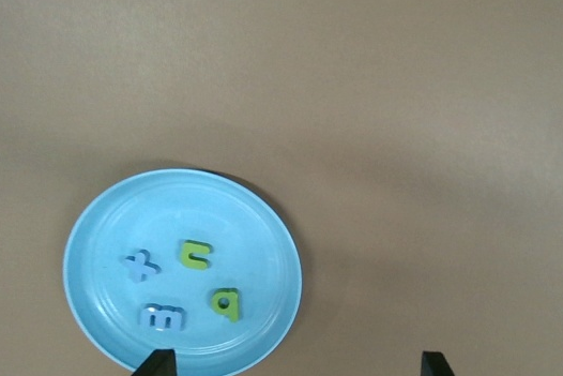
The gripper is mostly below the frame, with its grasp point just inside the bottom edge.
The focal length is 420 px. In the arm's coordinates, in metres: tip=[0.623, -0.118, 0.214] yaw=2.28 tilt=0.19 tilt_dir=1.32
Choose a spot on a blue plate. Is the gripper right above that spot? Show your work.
Blue plate: pixel (182, 261)
Where the gripper would land: (287, 238)
Gap right in the picture ~ -0.092 m
Gap up in the picture ~ -0.021 m
Picture right, in the arm's axes = (cos(yaw), sin(yaw)) = (cos(2.28), sin(2.28)) = (-0.651, 0.759)
Picture up, in the arm's axes = (-sin(yaw), cos(yaw)) = (-0.759, -0.651)
Move = gap right * picture right + gap up * picture up = -0.092 * (-0.651, 0.759) + (-0.021) * (-0.759, -0.651) = (0.076, -0.056) m
Target = tip + move = (0.623, -0.118) + (0.076, -0.056) = (0.699, -0.174) m
Distance to move = sqrt(0.076**2 + (-0.056)**2) = 0.094 m
Lined up (within 0.02 m)? 0.094 >= 0.02, so no
